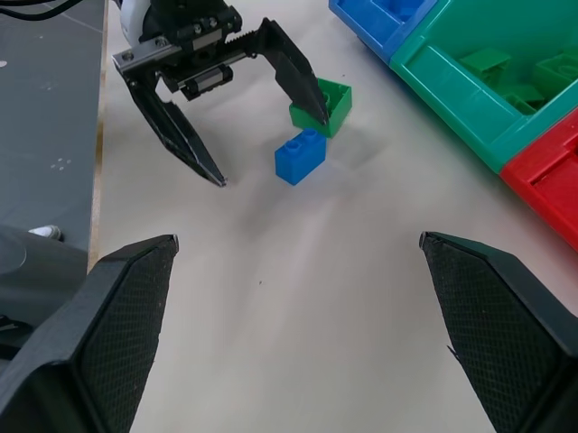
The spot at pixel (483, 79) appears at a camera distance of 10.0 in.
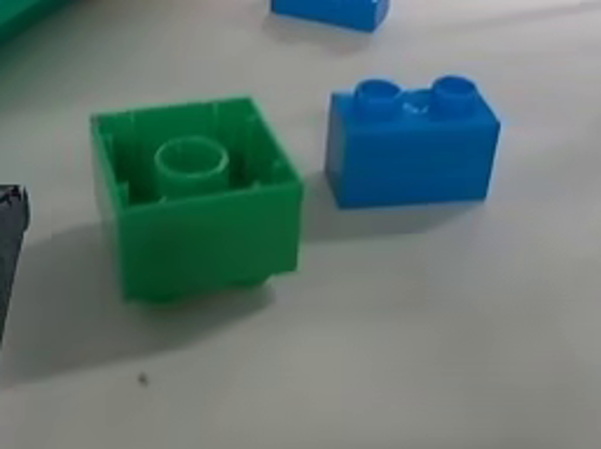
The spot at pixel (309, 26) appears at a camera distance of 10.2 in.
